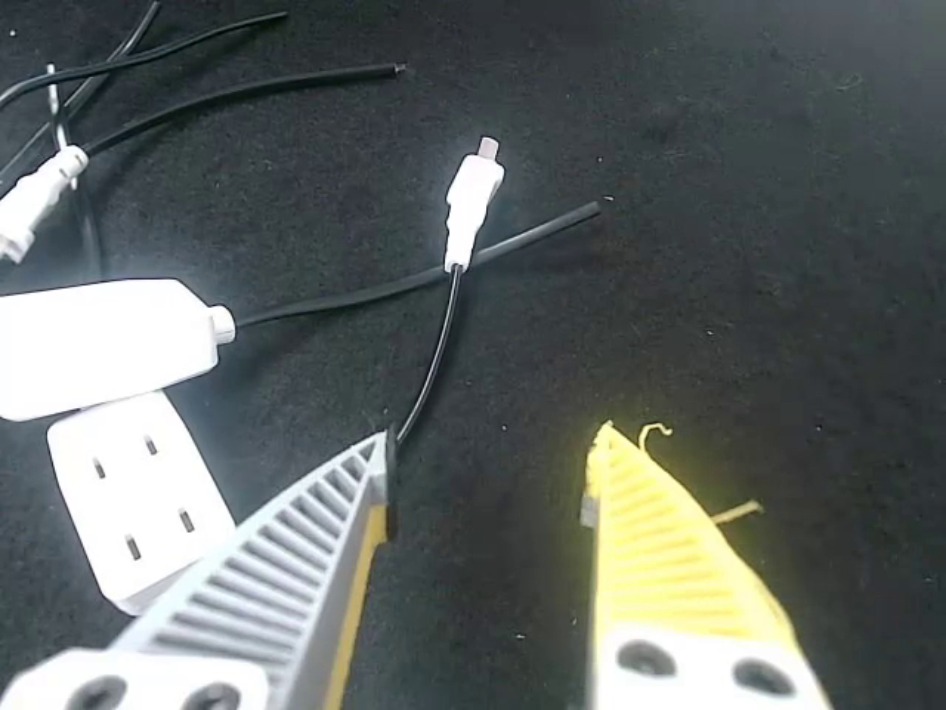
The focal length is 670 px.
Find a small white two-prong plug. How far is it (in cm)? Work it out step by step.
Pixel: (473, 200)
Endpoints: (447, 196), (487, 212)
Size in the image = sqrt((487 - 447)^2 + (212 - 196)^2) = 43 px
Real size ≈ 1.5 cm
Distance from the camera = focal length * real size / size in the image = 670 * 1.5 / 43 = 23.4 cm
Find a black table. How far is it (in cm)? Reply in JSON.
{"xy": [770, 221], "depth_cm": 26.8}
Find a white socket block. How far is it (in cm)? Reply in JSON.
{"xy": [135, 497], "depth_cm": 15.5}
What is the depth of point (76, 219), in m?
0.213
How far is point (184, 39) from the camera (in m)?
0.258
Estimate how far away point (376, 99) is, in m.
0.265
